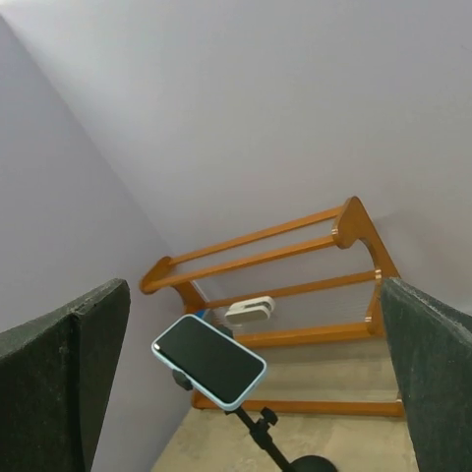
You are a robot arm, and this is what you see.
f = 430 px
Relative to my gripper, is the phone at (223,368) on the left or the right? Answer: left
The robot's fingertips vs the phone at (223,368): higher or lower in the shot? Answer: higher
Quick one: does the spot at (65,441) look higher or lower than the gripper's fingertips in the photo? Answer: lower
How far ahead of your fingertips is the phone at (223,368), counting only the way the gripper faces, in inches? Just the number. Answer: 4.9
